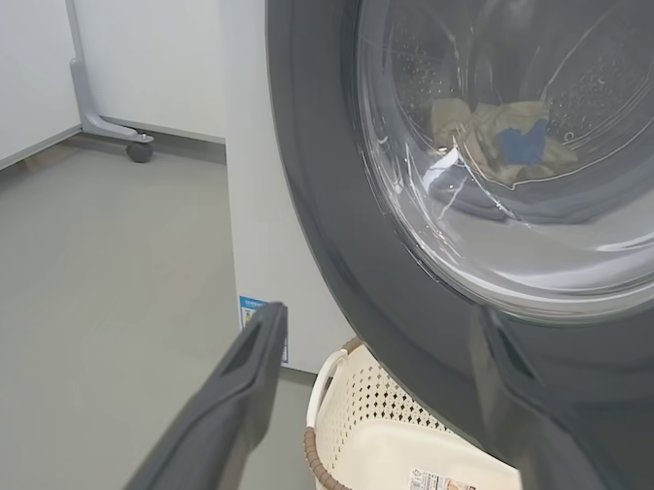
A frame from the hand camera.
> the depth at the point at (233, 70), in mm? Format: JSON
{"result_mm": 472}
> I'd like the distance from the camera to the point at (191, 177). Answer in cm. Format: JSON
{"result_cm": 123.0}
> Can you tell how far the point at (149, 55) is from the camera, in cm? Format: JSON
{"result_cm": 116.8}
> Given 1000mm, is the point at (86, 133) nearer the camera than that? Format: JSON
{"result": false}
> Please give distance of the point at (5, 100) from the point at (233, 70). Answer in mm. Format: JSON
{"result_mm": 889}
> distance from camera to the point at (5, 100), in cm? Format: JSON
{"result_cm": 109.9}
